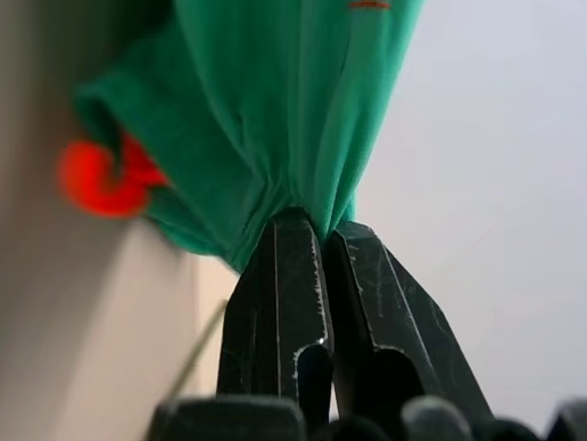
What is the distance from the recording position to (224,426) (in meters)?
0.05

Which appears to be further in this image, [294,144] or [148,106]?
[148,106]

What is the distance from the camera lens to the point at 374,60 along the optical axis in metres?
0.07

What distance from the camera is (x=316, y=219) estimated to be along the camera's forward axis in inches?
3.26

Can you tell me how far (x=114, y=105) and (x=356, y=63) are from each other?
0.253 ft

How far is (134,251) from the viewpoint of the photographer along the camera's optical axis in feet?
0.62

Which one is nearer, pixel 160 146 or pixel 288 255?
pixel 288 255

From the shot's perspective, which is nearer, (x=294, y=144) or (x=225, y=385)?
(x=225, y=385)

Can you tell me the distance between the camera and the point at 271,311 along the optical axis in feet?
0.21

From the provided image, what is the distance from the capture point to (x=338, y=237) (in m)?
0.08

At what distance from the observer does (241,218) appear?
11.5cm

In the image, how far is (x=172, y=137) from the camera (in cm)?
12.2

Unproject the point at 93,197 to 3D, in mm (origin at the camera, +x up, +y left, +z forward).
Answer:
(7, 63, 140)

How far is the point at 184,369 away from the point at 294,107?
207 mm

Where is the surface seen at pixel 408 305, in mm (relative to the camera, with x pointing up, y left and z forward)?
(-12, -17, 67)

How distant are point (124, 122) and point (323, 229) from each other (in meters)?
0.07

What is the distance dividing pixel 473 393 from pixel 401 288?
17 millimetres
